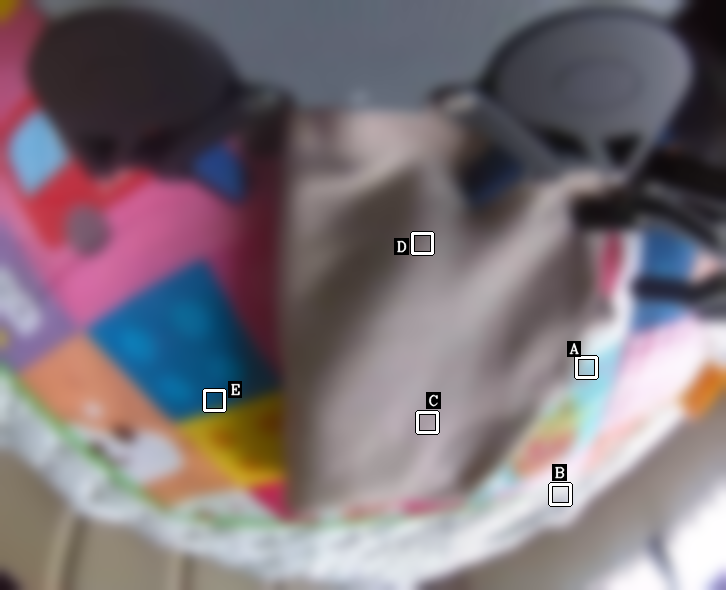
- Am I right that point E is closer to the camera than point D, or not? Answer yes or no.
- no
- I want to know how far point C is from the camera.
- 0.195 m
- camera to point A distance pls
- 0.257 m
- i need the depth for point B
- 0.457 m
